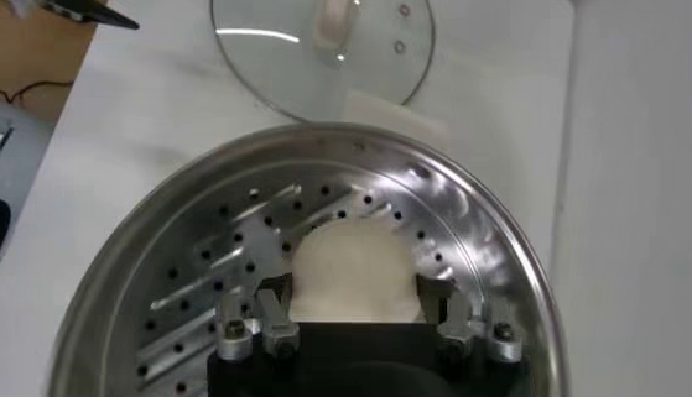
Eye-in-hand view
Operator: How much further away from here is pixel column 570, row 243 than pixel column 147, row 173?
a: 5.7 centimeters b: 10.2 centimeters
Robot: b
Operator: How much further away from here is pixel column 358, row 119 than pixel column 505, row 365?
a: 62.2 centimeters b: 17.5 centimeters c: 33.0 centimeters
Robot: c
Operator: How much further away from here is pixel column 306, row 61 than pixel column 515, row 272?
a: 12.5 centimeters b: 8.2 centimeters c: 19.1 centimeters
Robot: c
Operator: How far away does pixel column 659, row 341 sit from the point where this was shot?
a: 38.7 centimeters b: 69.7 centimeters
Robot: a
